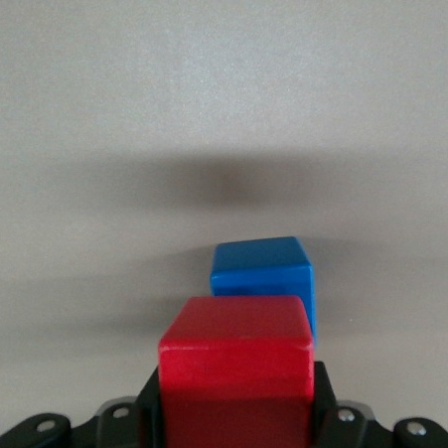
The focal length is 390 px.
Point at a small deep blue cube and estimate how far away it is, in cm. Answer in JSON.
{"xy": [263, 278], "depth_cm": 18.5}
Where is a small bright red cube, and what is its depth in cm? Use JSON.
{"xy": [235, 382], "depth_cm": 12.2}
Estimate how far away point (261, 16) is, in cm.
19.5
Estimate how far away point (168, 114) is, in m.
0.20
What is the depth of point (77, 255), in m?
0.22
